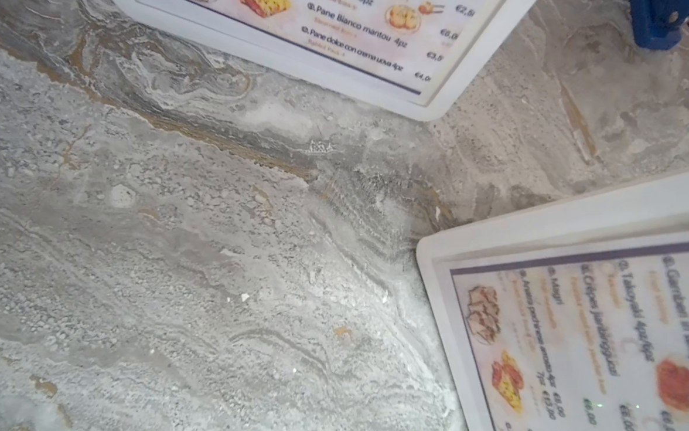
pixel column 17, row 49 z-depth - 0.178 m
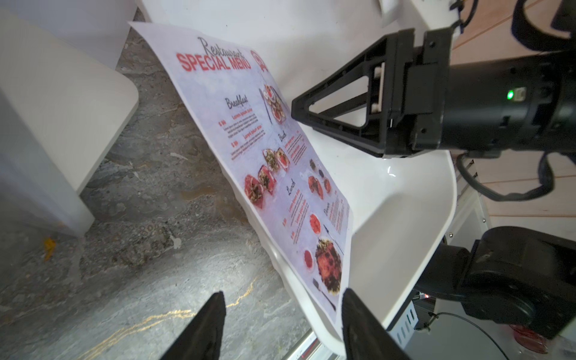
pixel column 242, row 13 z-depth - 0.194 m
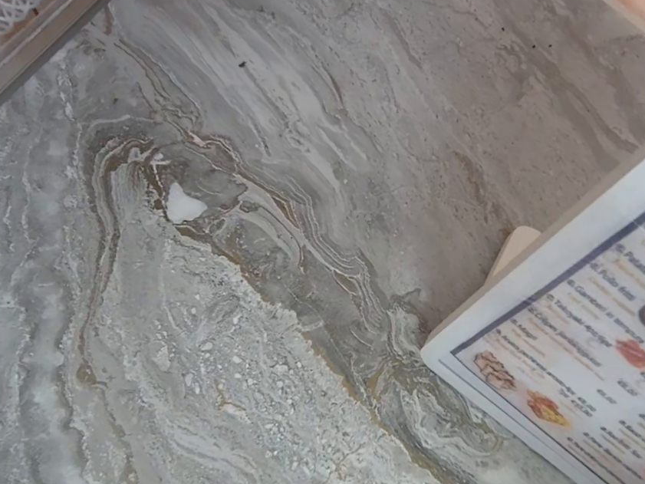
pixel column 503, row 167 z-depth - 0.318 m
